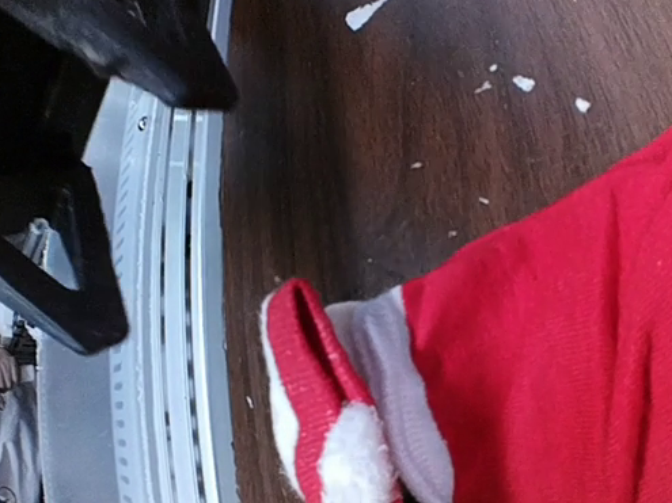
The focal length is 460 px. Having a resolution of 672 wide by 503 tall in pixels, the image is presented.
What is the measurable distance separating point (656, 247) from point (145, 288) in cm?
22.5

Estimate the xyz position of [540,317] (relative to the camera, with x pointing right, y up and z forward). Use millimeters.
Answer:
(35, -11, 73)

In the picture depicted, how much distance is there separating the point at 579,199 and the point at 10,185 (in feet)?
0.461

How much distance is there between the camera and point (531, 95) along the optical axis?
0.090 metres

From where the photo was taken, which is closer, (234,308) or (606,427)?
(606,427)

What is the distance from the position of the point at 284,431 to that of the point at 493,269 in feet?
0.171

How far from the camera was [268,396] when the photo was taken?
140mm

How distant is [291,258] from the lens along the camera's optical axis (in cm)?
14.2

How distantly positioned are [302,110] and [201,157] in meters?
0.073

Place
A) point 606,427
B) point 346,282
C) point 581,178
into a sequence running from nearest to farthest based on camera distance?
point 606,427, point 581,178, point 346,282

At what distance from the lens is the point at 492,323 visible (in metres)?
0.079

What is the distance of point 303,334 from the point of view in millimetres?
85

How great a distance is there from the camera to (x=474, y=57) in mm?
103

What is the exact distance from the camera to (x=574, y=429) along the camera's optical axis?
0.205ft

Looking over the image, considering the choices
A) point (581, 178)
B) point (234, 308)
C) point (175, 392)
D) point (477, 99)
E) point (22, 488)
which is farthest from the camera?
point (22, 488)

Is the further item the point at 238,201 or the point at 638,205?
the point at 238,201

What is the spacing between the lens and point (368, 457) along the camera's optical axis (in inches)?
2.55

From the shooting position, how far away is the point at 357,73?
5.24 inches

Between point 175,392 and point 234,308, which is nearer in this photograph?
point 234,308

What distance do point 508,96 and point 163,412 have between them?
0.635 ft

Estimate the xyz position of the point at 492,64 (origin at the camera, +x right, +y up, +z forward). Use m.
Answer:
(0.036, 0.045, 0.099)

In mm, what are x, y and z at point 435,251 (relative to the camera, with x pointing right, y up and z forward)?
(22, 0, 103)

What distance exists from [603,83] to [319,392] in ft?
0.266
